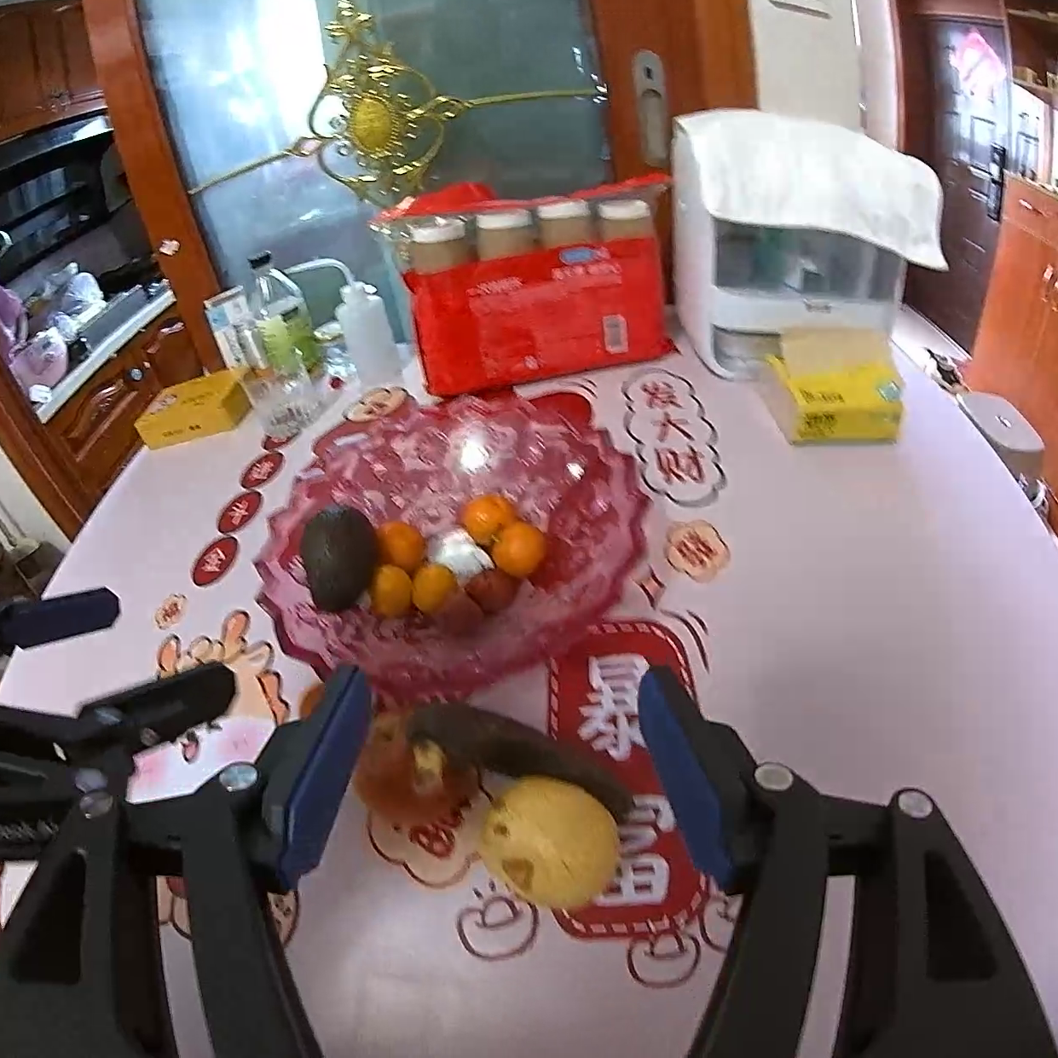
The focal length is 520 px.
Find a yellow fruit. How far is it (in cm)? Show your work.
Pixel: (390, 590)
Endpoints: (391, 565), (391, 617)
Apparent size = 617 - 565 = 52 px
Real size ≈ 3.7 cm
Distance = focal length * real size / apparent size = 520 * 3.7 / 52 = 37.0 cm
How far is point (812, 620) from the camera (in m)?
0.323
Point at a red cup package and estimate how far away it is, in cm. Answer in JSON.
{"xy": [523, 290], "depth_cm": 49.6}
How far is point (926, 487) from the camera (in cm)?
38.3
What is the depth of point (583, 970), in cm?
20.2
